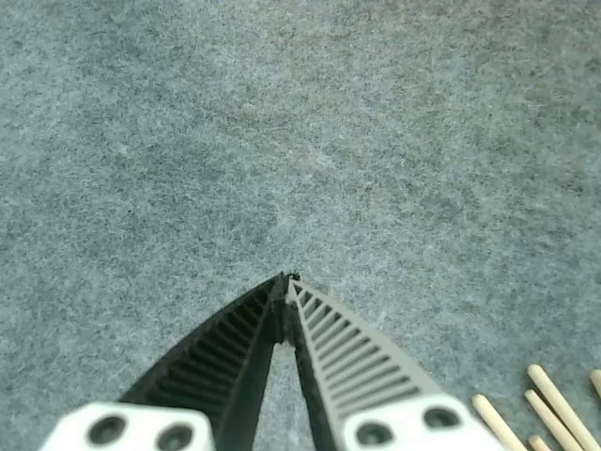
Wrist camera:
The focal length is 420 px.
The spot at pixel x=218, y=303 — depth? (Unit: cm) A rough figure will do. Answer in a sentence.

The spot at pixel x=218, y=303 sits 18 cm from the camera.

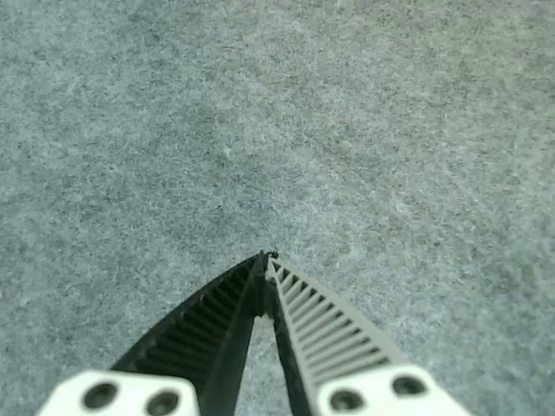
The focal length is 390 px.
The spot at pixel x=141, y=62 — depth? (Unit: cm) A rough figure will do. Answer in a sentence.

The spot at pixel x=141, y=62 sits 21 cm from the camera.

